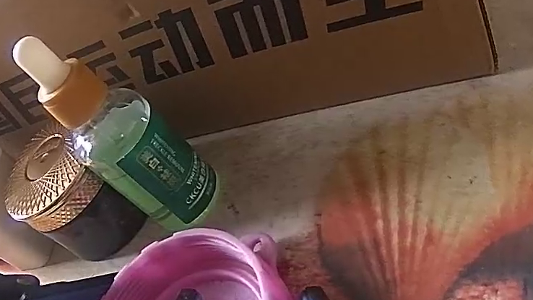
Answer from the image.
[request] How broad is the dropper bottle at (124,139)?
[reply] 3.2 centimeters or so.
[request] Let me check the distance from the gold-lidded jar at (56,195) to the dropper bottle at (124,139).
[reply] They're about 4.4 centimeters apart.
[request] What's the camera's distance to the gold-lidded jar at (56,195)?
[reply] Maybe 20.7 centimeters.
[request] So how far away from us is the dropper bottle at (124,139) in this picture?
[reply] I'd say 18.6 centimeters.
